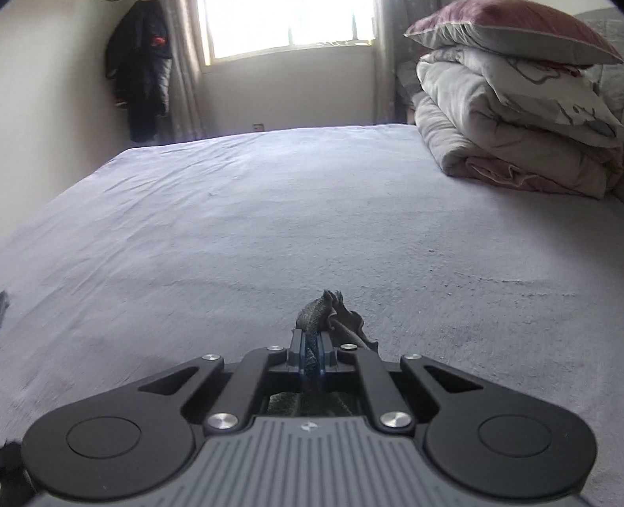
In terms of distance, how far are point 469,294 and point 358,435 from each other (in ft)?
0.908

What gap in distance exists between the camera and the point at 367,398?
0.211 ft

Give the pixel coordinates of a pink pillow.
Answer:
[510, 24]

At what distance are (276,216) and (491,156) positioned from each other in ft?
1.552

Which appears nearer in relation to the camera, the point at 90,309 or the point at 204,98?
the point at 90,309

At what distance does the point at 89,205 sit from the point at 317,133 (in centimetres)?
83.0

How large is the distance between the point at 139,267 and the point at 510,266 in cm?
50.9

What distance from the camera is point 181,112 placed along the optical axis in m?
1.911

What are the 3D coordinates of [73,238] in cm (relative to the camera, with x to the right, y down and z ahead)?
(-55.0, -4.0, 51.4)

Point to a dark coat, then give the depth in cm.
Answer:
(143, 75), 153.0 cm

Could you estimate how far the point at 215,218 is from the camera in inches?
19.35

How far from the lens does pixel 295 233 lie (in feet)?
1.384

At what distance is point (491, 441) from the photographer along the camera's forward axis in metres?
0.044

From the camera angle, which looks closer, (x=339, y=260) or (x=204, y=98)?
(x=339, y=260)

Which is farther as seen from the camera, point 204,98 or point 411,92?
point 204,98

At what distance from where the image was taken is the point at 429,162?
0.666m

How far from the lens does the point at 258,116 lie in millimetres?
2117

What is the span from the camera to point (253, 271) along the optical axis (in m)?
0.351

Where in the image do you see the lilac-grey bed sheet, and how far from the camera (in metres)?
(273, 216), 0.476 metres

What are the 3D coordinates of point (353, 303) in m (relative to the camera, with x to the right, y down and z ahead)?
(0.042, 0.050, 0.292)
